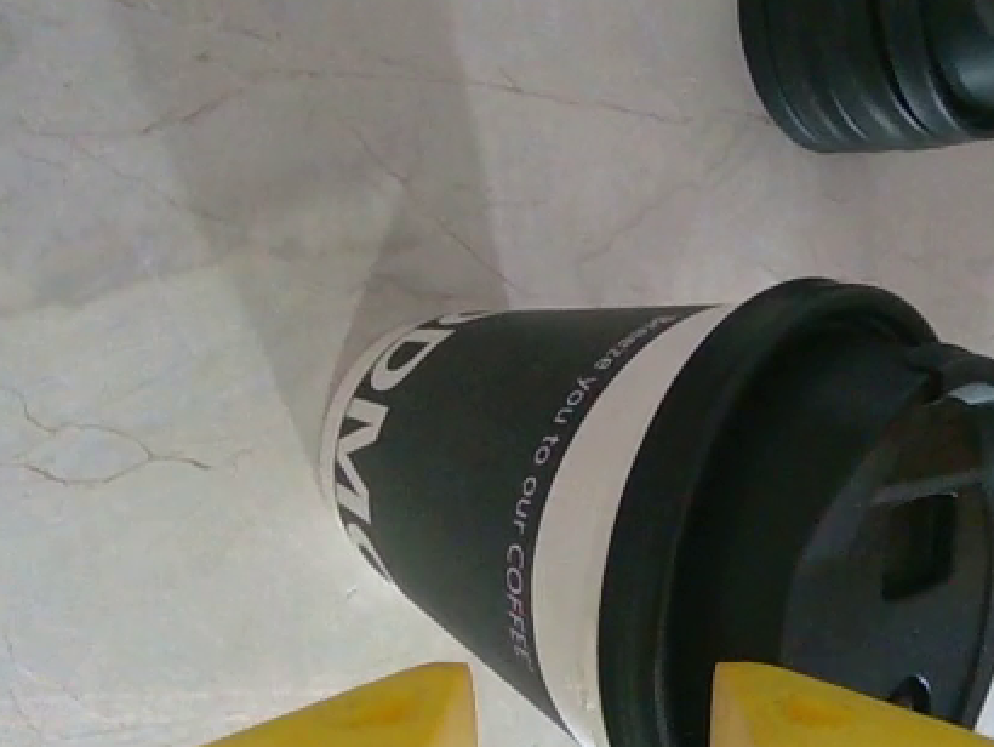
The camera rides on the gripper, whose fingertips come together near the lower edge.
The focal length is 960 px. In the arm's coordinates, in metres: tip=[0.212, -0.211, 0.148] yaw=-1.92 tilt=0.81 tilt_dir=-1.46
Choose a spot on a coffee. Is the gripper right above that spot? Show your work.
Coffee: pixel (551, 498)
Spot straight below the gripper: (140, 477)
Offset right in the image ≈ 0.025 m
Offset up in the image ≈ 0.010 m (measured in the arm's xy plane; from this camera angle, the point appears below the landing spot)
Image right, in the arm's axes = (cos(yaw), sin(yaw)) = (cos(-1.92), sin(-1.92)) = (-0.342, -0.940)
Image up, in the arm's axes = (-sin(yaw), cos(yaw)) = (0.940, -0.342)
Move = offset right × image right + offset up × image up = 0.025 × (-0.342, -0.940) + 0.010 × (0.940, -0.342) = (0.001, -0.027) m
Target = tip + move = (0.212, -0.211) + (0.001, -0.027) = (0.213, -0.238) m
Distance to move = √(0.001² + (-0.027)²) = 0.027 m
Lined up (within 0.02 m)? 0.027 ≥ 0.02, so no
